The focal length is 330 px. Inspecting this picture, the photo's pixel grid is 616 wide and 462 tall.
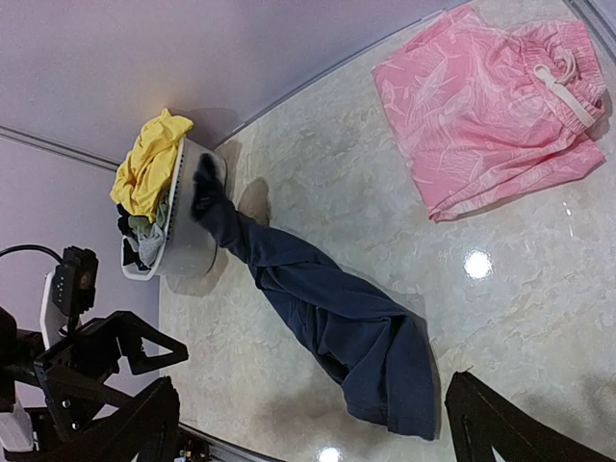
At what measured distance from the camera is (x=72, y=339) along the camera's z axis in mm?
218

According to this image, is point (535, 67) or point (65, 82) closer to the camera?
point (535, 67)

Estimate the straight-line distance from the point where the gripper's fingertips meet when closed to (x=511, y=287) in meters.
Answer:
0.320

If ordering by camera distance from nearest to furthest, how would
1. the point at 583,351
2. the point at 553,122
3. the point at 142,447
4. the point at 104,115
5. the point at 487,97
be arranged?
the point at 142,447
the point at 583,351
the point at 553,122
the point at 487,97
the point at 104,115

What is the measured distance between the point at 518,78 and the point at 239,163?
1.925ft

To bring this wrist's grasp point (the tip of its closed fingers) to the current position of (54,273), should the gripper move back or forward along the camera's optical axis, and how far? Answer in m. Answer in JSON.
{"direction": "forward", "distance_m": 0.112}

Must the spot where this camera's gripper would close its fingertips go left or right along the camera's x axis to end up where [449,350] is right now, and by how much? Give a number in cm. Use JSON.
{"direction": "right", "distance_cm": 16.5}

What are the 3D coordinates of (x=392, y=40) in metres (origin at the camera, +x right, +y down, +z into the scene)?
(0.146, -0.333, 0.502)

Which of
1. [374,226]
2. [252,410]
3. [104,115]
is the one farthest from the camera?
[104,115]

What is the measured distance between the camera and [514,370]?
0.960 ft

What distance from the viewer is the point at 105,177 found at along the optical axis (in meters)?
0.873

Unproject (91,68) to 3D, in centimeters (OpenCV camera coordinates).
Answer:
(-45.9, -33.9, 52.9)

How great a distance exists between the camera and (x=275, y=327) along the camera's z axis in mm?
544

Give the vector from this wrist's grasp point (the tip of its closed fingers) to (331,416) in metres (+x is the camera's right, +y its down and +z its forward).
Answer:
(0.031, 0.223, 0.340)

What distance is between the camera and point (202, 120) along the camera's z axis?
0.755m

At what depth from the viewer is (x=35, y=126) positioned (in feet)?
2.142

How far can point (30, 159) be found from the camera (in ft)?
2.244

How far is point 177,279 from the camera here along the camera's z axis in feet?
2.685

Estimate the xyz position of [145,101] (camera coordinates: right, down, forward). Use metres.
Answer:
(-0.381, -0.298, 0.660)

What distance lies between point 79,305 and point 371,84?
52.1 cm

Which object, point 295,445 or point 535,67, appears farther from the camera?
point 295,445

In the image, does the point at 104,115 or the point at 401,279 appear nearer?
the point at 401,279

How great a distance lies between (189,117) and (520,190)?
718 mm

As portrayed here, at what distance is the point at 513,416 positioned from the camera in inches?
2.41

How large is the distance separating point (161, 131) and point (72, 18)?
304 mm

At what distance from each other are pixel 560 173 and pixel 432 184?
0.160 meters

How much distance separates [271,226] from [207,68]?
35.1 centimetres
